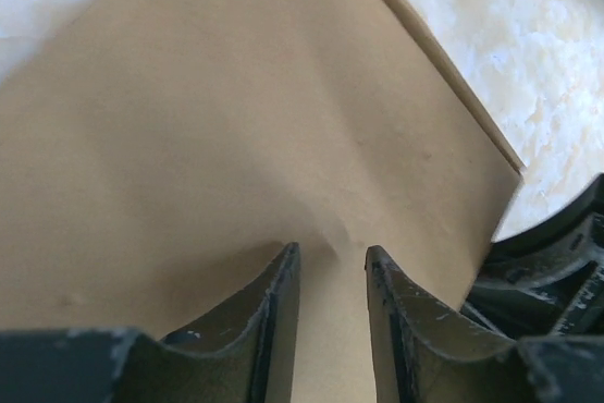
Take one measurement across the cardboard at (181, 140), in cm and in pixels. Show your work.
Physical span ≈ 19.0 cm
Endpoints: (21, 70), (476, 269)
Apparent span = √((476 − 21)² + (269 − 70)²) = 497 px
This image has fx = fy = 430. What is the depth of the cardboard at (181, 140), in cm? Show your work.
Distance from the camera = focal length × physical span / apparent span = 430 × 19.0 / 497 = 16.4 cm
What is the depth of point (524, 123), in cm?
31.0
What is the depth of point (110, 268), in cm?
13.2
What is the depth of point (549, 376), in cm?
3.2
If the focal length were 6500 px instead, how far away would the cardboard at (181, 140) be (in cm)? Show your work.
Distance from the camera = focal length × physical span / apparent span = 6500 × 19.0 / 497 = 248.5 cm
